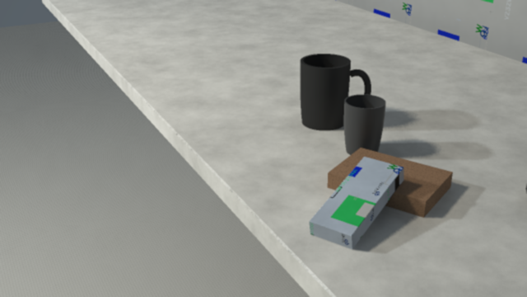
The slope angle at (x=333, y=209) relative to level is 12°.
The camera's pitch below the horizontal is 25°.
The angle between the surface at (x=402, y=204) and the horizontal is 90°.
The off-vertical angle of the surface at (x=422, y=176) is 90°.
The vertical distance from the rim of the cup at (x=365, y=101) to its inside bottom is 2.6 inches.
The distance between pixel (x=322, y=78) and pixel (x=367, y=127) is 4.3 inches.
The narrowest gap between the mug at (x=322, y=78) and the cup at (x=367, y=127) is 1.8 inches.
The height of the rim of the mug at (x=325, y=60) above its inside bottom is 3.4 inches.
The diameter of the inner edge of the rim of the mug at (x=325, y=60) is 2.5 inches.
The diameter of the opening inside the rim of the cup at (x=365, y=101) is 1.9 inches.
